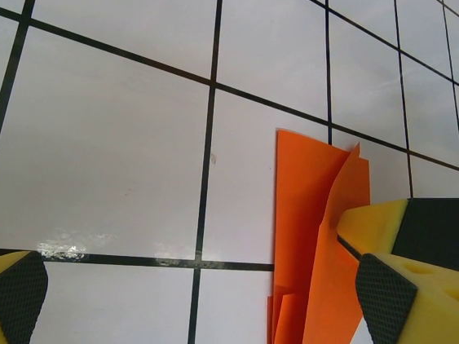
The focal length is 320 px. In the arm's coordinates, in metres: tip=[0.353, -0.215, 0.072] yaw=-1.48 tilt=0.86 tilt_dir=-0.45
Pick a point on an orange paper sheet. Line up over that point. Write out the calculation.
Orange paper sheet: at (309, 165)
Spot straight below the gripper: (129, 253)
Gap right in the picture: about 0.119 m
Gap up in the picture: about 0.052 m
Picture right, in the arm's axes = (cos(yaw), sin(yaw)) = (cos(-1.48), sin(-1.48)) = (0.091, -0.996)
Picture up, in the arm's axes = (-sin(yaw), cos(yaw)) = (0.996, 0.091)
Move = gap right * picture right + gap up * picture up = 0.119 * (0.091, -0.996) + 0.052 * (0.996, 0.091) = (0.063, -0.114) m
New position = tip + move = (0.353, -0.215) + (0.063, -0.114) = (0.416, -0.329) m
Distance to move = sqrt(0.063^2 + (-0.114)^2) = 0.130 m
Lined up already (within 0.02 m)? 0.130 >= 0.02, so no
